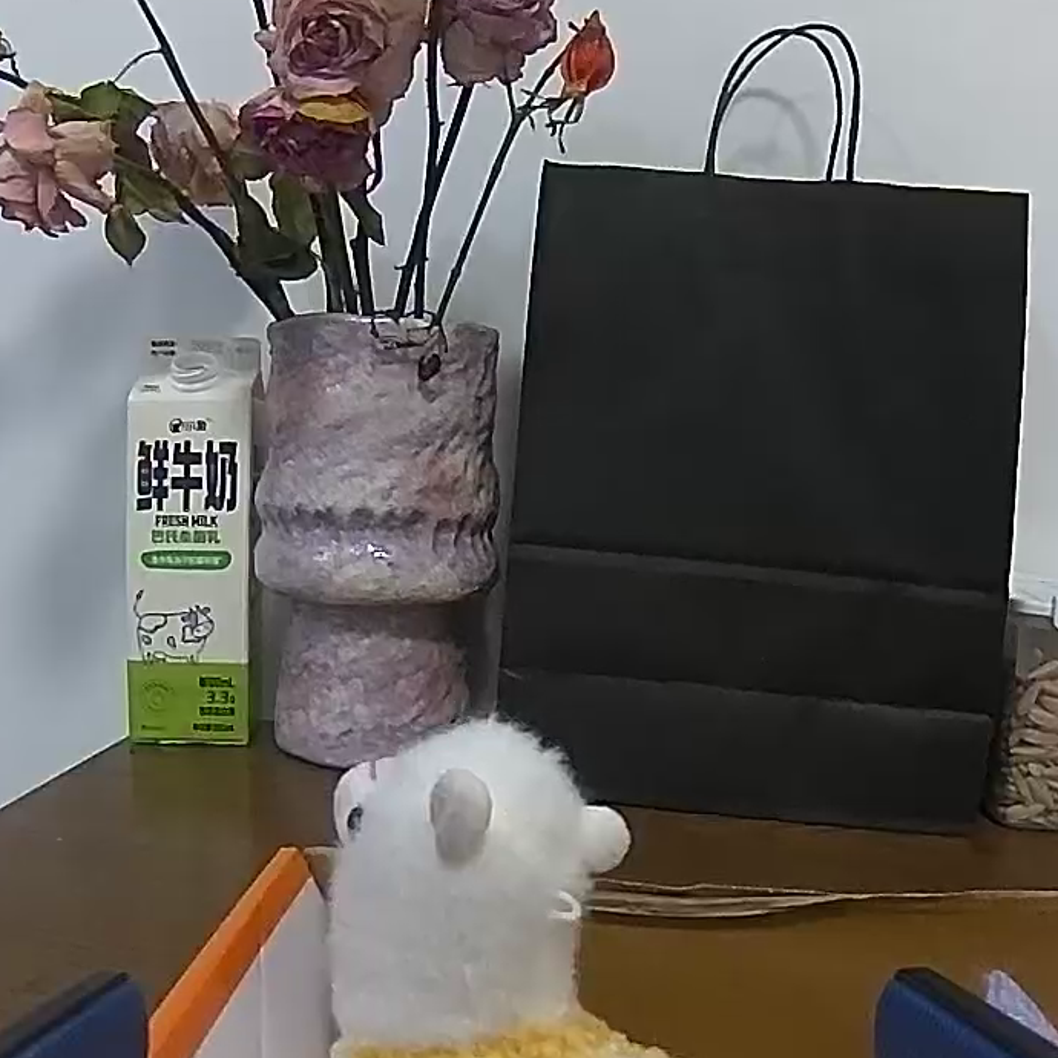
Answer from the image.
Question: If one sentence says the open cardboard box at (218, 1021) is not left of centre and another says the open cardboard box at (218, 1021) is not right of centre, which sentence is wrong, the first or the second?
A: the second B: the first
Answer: B: the first

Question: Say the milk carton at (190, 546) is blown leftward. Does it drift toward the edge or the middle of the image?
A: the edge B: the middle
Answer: A: the edge

